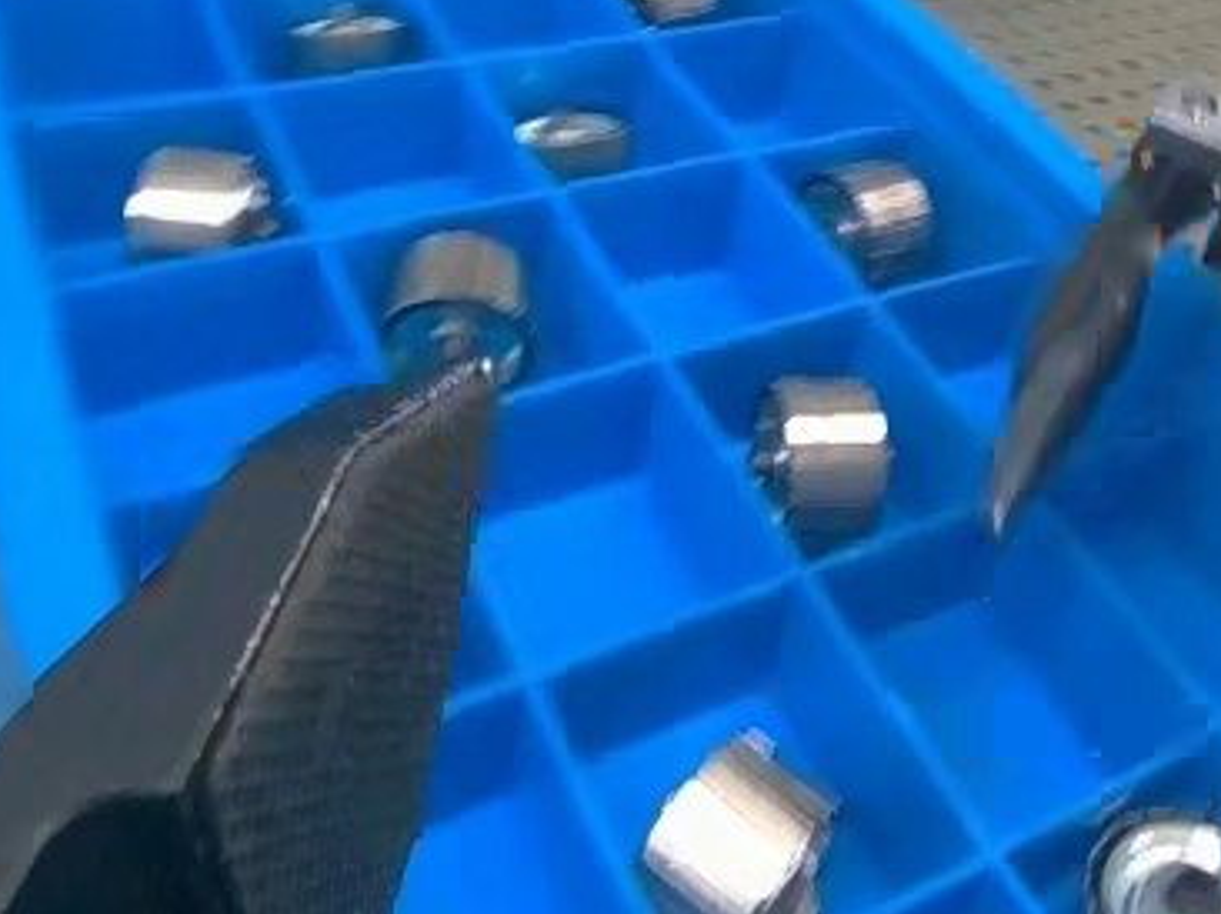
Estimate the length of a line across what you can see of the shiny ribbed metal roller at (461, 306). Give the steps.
Real size ≈ 2.8 cm
Edges: (389, 302), (526, 311)
Size in pixels = √((526 − 389)² + (311 − 302)²) = 137 px
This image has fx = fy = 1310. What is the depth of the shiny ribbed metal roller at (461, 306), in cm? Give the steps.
Depth = focal length × real size / size in pixels = 1310 × 2.8 / 137 = 26.8 cm
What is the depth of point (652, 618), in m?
0.250
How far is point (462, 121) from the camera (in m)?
0.332
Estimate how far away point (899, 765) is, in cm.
21.5
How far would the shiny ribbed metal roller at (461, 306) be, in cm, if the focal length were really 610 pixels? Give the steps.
Depth = focal length × real size / size in pixels = 610 × 2.8 / 137 = 12.5 cm
